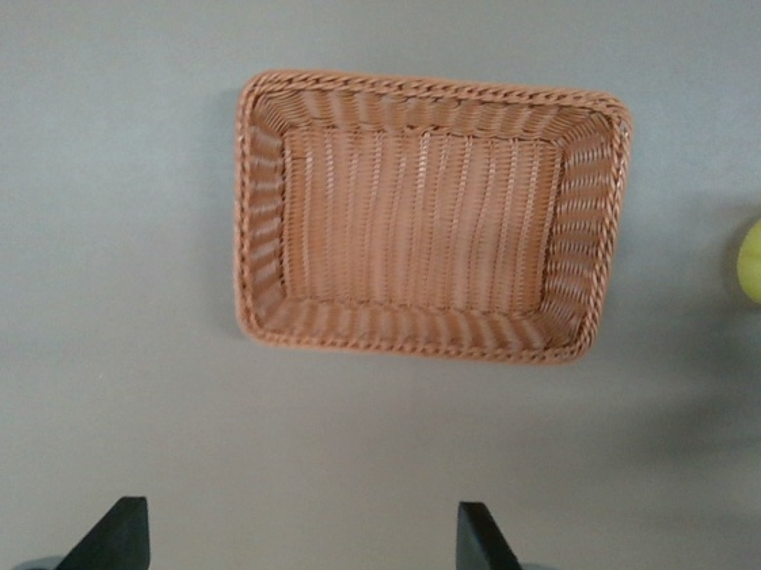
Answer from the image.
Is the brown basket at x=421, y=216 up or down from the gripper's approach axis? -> up
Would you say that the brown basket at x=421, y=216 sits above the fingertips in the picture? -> yes
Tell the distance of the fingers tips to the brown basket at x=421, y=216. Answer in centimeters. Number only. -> 42.2
